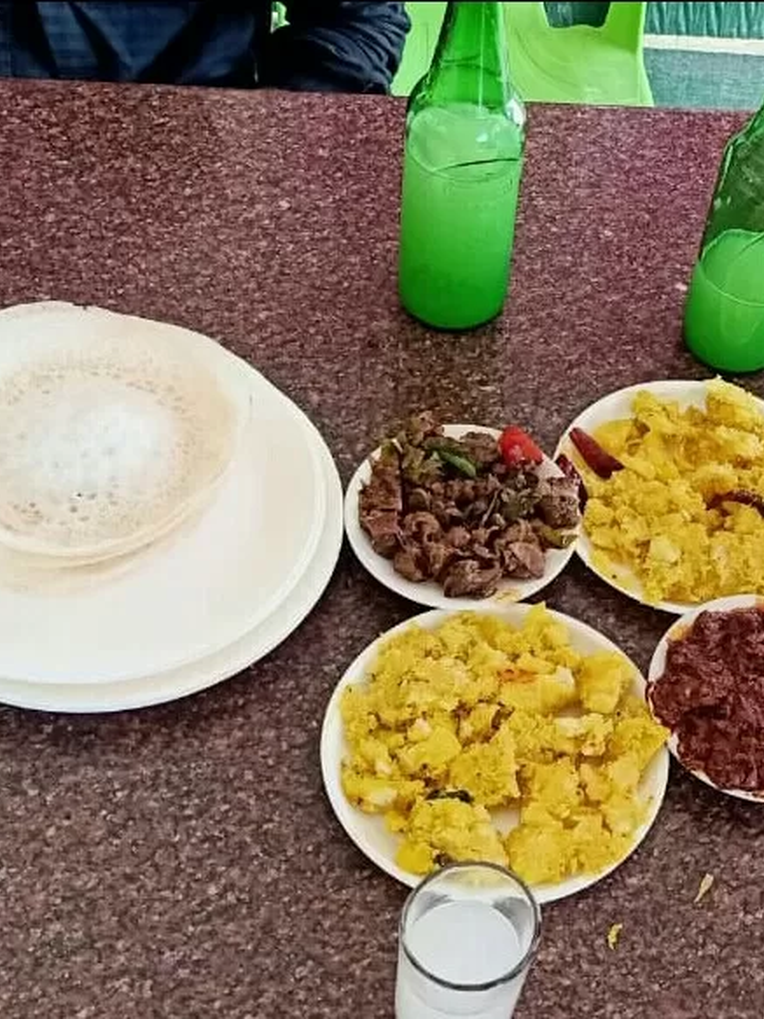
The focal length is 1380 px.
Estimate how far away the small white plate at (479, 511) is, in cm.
107.0
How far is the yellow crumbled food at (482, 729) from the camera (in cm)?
95.6
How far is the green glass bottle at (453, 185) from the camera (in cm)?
119.5
